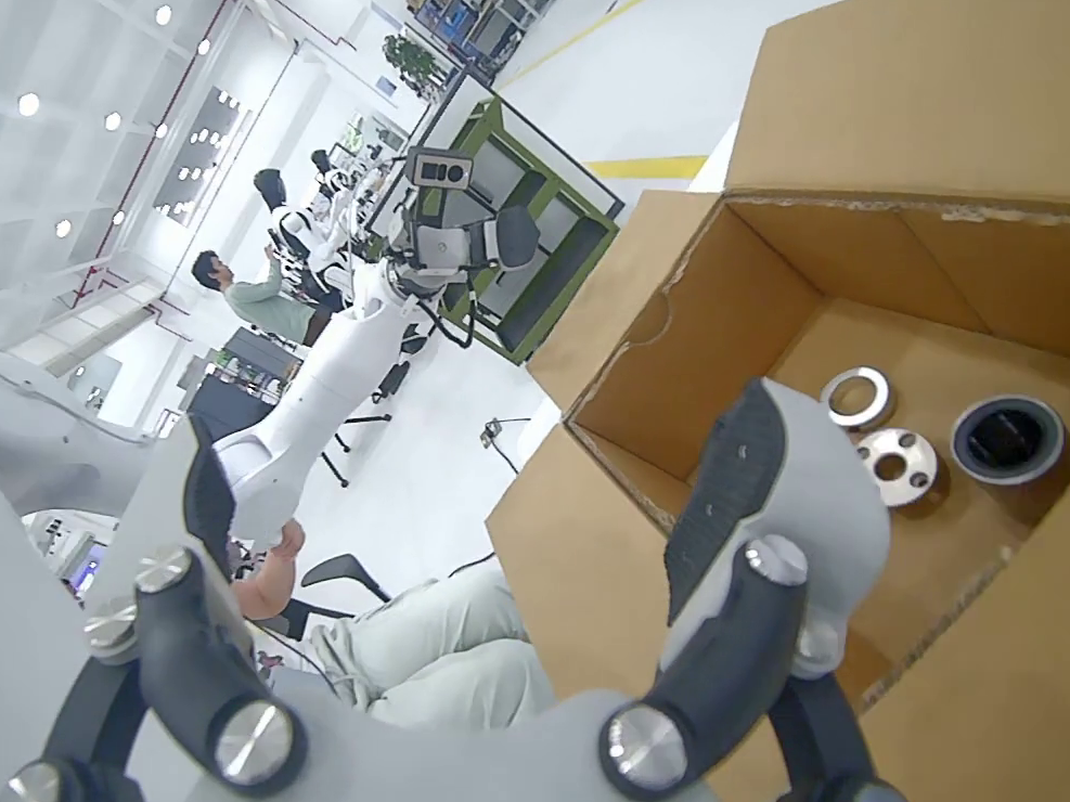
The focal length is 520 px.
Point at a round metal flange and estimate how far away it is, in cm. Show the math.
Position in the image: (902, 458)
Endpoints: (883, 429), (921, 497)
Span in the image = sqrt((921 - 883)^2 + (497 - 429)^2) = 78 px
Actual span ≈ 5.1 cm
Distance = focal length * actual span / span in the image = 520 * 5.1 / 78 = 34.0 cm
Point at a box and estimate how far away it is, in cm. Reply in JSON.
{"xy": [950, 201], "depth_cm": 24.1}
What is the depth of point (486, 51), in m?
5.359
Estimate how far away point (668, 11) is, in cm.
283.0
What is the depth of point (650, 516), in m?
0.331
